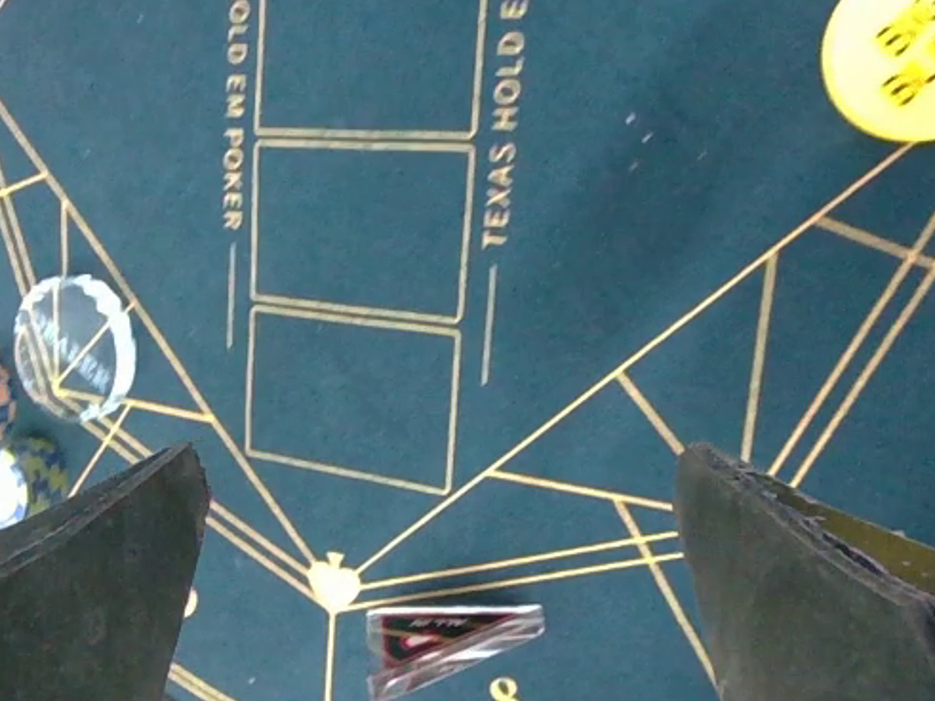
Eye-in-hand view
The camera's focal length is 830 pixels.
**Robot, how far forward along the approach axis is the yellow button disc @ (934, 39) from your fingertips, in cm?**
The yellow button disc @ (934, 39) is 12.2 centimetres ahead.

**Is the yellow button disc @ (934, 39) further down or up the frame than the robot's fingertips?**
The yellow button disc @ (934, 39) is further up in the frame.

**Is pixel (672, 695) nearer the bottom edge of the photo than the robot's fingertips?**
Yes.

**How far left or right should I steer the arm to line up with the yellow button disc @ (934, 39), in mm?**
From here, 131 millimetres right.

